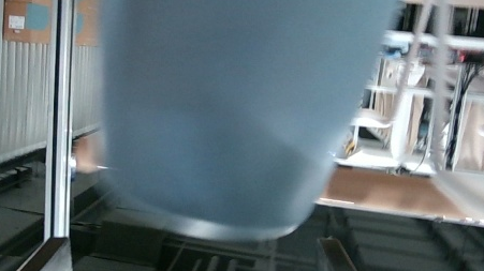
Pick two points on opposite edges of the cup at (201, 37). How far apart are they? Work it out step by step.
Actual size ≈ 10.7 cm
Opposite edges: (102, 35), (379, 42)
Size in pixels = √((379 - 102)² + (42 - 35)²) = 277 px
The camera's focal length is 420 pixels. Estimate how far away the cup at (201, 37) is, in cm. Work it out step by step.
Depth = focal length × actual size / size in pixels = 420 × 10.7 / 277 = 16.2 cm
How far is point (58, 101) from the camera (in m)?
0.887
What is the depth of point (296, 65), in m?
0.156
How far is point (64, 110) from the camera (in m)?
0.892
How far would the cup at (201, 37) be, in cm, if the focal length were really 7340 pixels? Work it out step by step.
Depth = focal length × actual size / size in pixels = 7340 × 10.7 / 277 = 283.5 cm
